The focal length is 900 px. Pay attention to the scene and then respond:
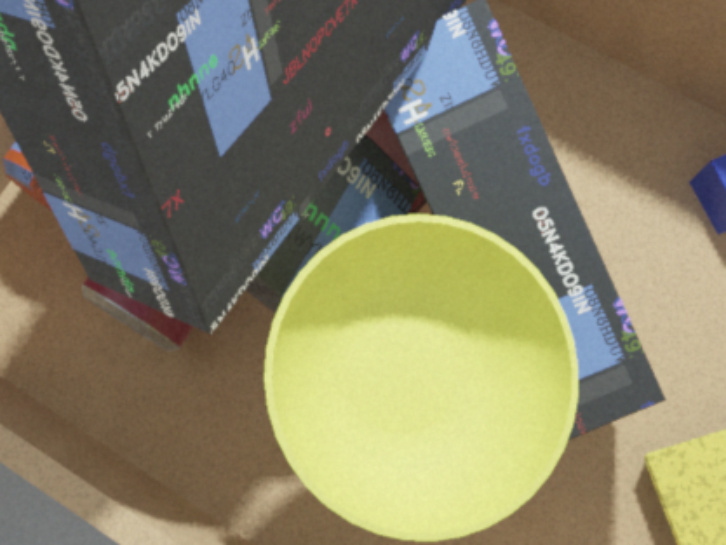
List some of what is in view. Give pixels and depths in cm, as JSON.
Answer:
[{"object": "bowl", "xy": [422, 376], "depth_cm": 43.4}, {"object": "box", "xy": [517, 199], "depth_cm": 42.9}]

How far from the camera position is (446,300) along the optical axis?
43.7 centimetres

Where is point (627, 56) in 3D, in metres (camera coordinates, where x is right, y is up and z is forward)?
(0.168, 0.138, 0.581)

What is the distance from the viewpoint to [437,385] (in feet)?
1.43

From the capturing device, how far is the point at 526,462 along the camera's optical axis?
409 millimetres

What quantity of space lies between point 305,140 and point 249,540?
268 mm

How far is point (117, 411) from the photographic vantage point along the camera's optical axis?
0.54 metres

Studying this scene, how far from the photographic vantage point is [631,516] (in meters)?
0.52

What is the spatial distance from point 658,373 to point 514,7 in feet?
0.83

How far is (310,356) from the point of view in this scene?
418mm

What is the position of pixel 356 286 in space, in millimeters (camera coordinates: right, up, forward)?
(-3, -7, 425)

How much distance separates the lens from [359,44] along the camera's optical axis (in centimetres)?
36.2

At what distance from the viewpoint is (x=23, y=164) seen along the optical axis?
1.614ft
